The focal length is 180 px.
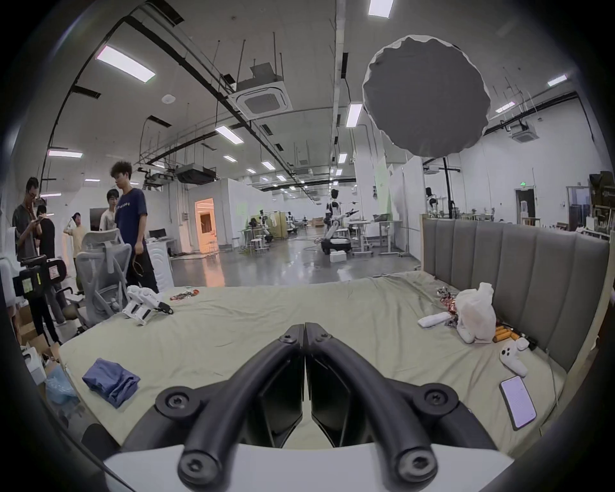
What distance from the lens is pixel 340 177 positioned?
7.280 metres

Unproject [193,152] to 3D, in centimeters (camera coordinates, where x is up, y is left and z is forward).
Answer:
(383.1, 464.9, 586.1)

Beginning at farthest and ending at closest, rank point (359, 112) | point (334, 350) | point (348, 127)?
1. point (348, 127)
2. point (359, 112)
3. point (334, 350)

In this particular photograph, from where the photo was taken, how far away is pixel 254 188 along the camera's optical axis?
291.70 inches

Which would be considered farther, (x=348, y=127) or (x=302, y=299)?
(x=348, y=127)

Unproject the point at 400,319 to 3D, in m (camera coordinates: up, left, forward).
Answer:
(-0.283, -0.356, 0.609)

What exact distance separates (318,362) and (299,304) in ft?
2.749

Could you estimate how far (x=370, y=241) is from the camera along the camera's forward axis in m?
5.249

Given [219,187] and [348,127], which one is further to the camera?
[219,187]

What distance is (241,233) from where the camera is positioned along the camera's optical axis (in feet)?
23.326

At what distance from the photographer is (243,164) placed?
7.274m

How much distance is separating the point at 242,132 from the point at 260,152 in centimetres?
149.2

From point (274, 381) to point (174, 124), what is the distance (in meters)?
8.072

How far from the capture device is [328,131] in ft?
21.584

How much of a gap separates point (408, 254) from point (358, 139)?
4.491 m

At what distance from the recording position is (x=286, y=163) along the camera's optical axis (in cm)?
763.8

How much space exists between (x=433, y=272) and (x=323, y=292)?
0.688m

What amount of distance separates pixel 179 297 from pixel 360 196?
5714 millimetres

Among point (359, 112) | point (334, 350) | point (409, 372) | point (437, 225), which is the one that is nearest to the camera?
point (334, 350)

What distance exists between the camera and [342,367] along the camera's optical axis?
0.204ft

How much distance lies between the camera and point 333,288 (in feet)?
3.404

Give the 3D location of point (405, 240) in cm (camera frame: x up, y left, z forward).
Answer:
(12.5, -201.5, 342.3)

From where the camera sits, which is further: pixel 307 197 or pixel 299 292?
pixel 307 197
